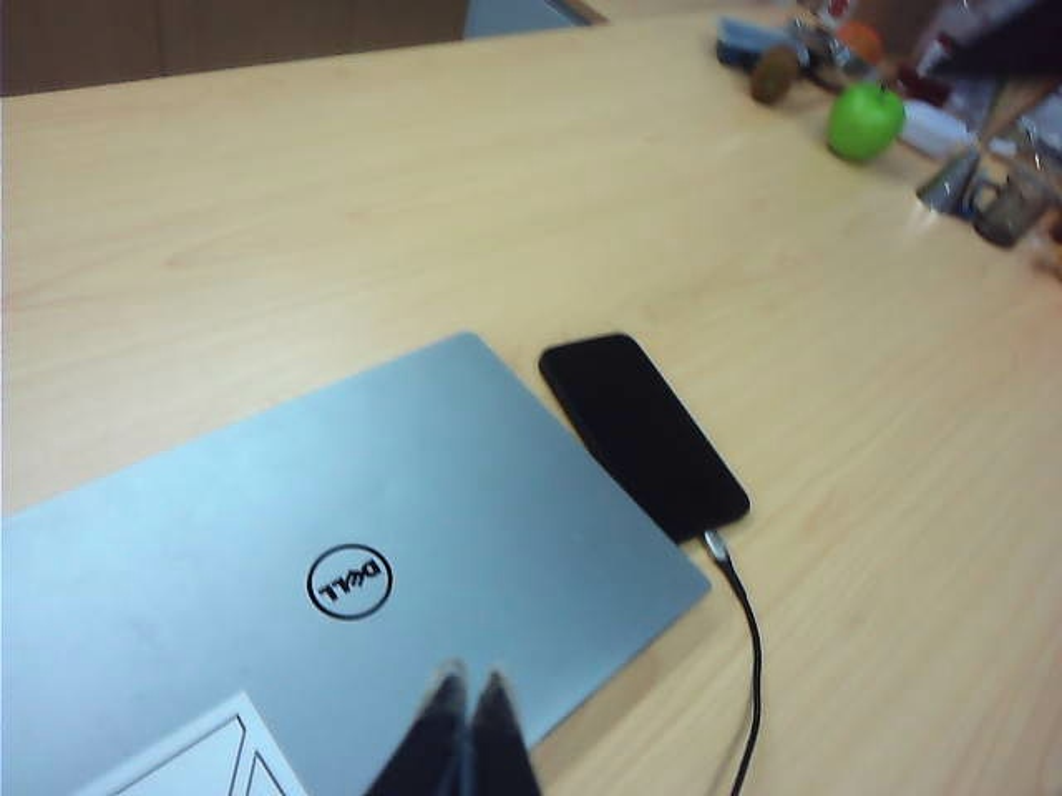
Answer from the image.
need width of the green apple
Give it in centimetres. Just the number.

8.0

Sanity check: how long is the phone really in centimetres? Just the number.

16.2

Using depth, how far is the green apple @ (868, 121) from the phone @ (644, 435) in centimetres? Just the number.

54.1

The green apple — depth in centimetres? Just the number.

81.9

